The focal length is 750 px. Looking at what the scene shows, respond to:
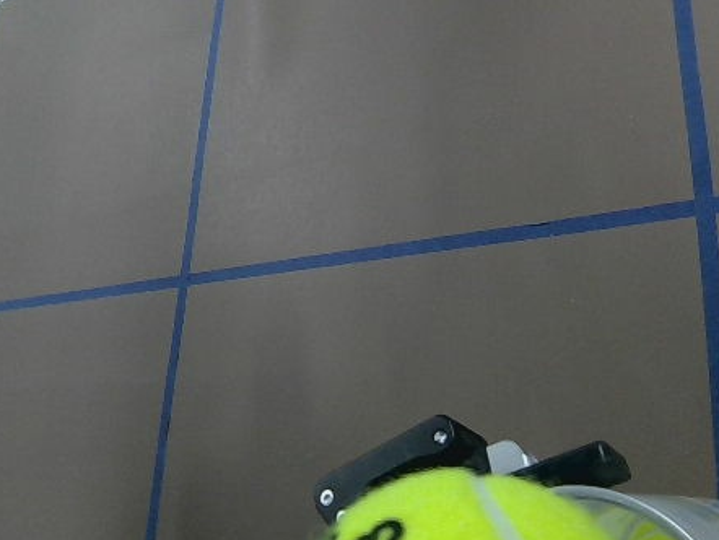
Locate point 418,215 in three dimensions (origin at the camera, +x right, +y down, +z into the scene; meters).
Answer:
(0.041, -0.037, 0.514)

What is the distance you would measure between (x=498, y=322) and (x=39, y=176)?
1.793 ft

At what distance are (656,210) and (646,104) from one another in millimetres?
68

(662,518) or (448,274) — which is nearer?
(662,518)

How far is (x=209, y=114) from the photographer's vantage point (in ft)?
2.180

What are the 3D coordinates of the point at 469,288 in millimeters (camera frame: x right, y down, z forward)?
(70, 12, 478)

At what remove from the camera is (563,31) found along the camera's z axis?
0.488 m

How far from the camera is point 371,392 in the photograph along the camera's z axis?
1.635ft

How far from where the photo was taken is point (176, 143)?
2.226 ft

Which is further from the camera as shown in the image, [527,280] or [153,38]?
[153,38]

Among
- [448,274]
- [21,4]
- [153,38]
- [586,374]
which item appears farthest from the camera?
[21,4]

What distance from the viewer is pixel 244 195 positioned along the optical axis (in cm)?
61.4

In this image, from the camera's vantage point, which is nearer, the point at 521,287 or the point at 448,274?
the point at 521,287

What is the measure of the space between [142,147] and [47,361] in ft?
0.708

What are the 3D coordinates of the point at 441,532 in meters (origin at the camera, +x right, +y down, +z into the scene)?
(0.013, 0.041, 0.117)

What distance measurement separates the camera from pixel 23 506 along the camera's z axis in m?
0.665

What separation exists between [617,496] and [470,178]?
1.016ft

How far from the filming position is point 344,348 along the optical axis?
1.704 feet

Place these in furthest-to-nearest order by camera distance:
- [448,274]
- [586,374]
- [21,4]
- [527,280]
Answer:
1. [21,4]
2. [448,274]
3. [527,280]
4. [586,374]

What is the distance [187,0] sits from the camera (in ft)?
2.381

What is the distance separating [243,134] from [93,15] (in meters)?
0.308

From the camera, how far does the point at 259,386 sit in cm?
55.3

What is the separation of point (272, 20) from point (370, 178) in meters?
0.202
